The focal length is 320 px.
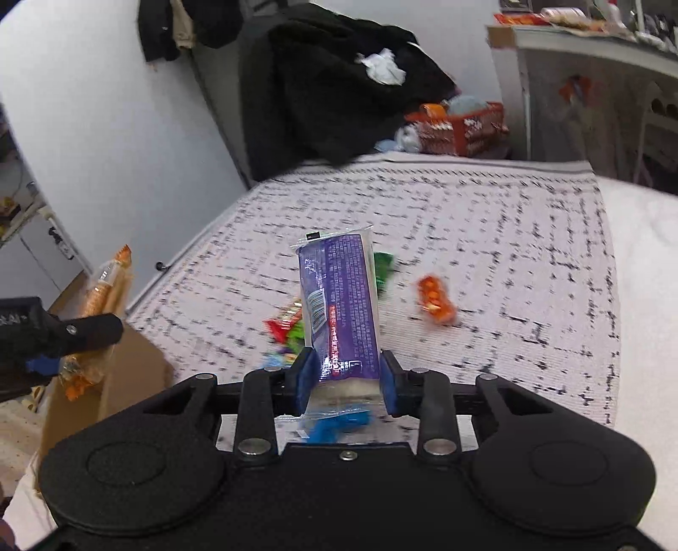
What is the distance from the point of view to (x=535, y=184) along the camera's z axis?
0.36 metres

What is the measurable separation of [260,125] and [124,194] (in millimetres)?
963

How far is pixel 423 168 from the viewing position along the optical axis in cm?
47.5

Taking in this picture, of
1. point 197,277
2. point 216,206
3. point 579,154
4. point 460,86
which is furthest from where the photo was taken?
point 216,206

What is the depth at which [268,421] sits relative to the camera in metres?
0.07

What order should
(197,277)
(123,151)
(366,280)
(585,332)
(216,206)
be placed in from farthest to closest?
(216,206), (123,151), (197,277), (585,332), (366,280)

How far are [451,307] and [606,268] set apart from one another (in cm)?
17.5

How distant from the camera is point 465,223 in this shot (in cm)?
35.4

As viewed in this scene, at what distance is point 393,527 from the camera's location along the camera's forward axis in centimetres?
3.7

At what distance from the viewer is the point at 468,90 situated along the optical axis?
737mm

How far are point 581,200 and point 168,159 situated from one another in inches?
59.67

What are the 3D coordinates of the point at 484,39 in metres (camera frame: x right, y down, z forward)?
(0.362, -0.634, 0.600)

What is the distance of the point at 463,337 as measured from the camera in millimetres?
249

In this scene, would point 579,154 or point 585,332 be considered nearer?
point 585,332

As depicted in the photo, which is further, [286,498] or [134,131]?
[134,131]

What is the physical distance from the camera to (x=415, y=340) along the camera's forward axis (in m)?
0.26

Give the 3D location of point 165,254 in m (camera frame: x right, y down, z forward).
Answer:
(-0.861, -0.115, 1.323)

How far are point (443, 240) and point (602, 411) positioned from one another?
248mm

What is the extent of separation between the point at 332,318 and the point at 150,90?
1521mm

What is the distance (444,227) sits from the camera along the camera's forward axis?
362mm

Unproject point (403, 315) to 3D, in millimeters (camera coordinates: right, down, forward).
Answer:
(52, 33, 290)

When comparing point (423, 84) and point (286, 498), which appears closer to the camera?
point (286, 498)

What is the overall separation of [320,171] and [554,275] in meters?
0.45
